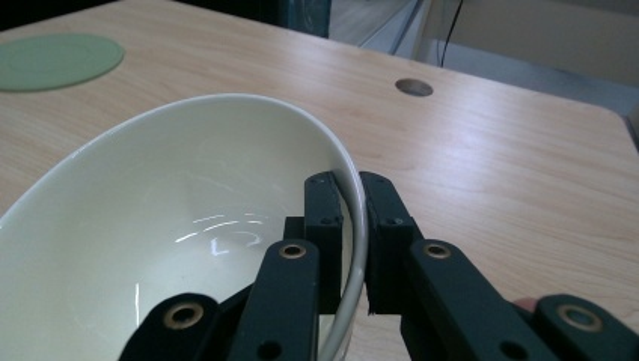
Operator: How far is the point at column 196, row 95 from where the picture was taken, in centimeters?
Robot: 37.2 cm
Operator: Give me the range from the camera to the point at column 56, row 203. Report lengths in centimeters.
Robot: 13.9 cm
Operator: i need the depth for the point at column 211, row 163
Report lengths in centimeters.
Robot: 18.0 cm
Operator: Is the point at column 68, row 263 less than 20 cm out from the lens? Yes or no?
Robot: Yes
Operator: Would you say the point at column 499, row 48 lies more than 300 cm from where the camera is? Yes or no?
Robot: No
